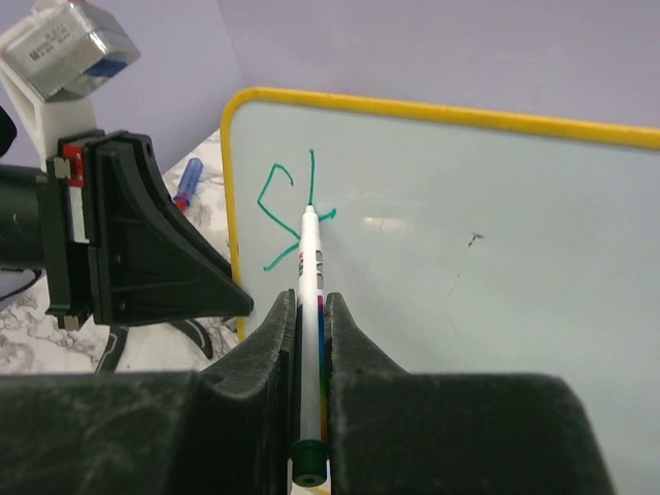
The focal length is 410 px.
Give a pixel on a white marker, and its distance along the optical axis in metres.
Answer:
(309, 258), 0.163 metres

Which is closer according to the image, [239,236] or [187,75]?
[239,236]

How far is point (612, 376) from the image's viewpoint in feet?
0.513

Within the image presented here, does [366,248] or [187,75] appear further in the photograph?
[187,75]

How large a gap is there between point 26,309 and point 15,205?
38.8 centimetres

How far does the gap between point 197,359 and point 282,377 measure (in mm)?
361

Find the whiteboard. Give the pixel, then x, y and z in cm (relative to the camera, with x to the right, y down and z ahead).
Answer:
(495,278), at (6.7, 1.2, 16.6)

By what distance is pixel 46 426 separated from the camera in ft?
0.106

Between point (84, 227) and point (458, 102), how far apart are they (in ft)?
1.685

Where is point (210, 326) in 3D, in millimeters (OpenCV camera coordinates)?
(-132, 82, 435)

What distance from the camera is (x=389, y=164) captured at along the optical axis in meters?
0.171

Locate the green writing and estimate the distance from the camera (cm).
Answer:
(284, 226), 21.4 cm

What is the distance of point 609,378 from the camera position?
15.7 cm

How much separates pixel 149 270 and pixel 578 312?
21.0cm

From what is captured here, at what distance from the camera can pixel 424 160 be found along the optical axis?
16.3cm

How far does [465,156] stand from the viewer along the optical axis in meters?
0.154

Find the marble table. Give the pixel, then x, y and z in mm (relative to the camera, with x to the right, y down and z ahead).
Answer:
(41, 328), at (-346, 92, 473)

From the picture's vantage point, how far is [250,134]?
203 mm

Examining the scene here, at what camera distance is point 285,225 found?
214mm

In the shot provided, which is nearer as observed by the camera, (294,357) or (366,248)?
(294,357)

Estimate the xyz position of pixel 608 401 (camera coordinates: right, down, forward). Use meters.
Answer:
(0.111, 0.061, 0.161)
